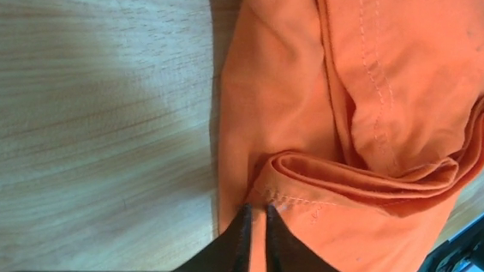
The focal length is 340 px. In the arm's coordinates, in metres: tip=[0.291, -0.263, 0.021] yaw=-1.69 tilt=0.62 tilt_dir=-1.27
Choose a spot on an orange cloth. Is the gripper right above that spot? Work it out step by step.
Orange cloth: at (367, 69)
Where the gripper would land: (243, 199)
Offset right in the picture ≈ 0.048 m
Offset up in the picture ≈ 0.059 m
Picture right, in the arm's axes = (cos(yaw), sin(yaw)) = (cos(-1.69), sin(-1.69)) = (-0.119, -0.993)
Picture up, in the arm's axes = (-sin(yaw), cos(yaw)) = (0.993, -0.119)
Move = offset right * picture right + offset up * picture up = 0.048 * (-0.119, -0.993) + 0.059 * (0.993, -0.119) = (0.053, -0.055) m
Target = tip + move = (0.291, -0.263) + (0.053, -0.055) = (0.344, -0.318) m
Distance to move = sqrt(0.053^2 + (-0.055)^2) = 0.076 m
Lined up (within 0.02 m)? 0.076 >= 0.02, so no
